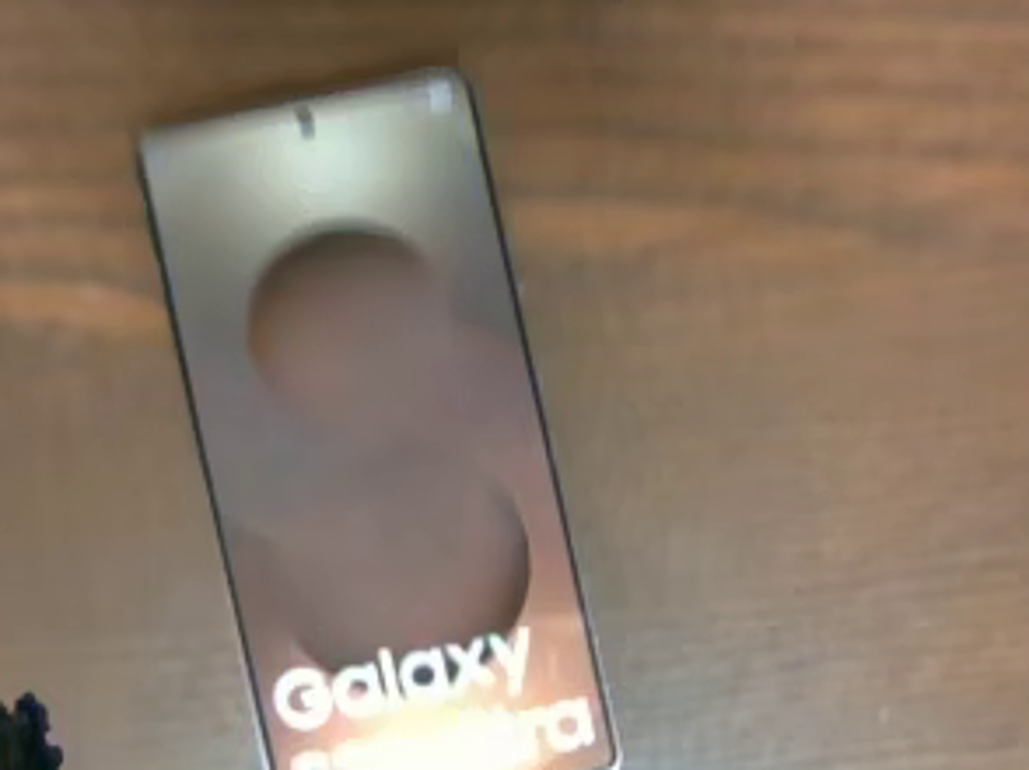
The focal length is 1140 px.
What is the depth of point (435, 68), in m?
0.269
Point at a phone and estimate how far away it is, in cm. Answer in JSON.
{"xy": [327, 218], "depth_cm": 25.4}
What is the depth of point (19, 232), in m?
0.256
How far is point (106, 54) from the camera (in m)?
0.259
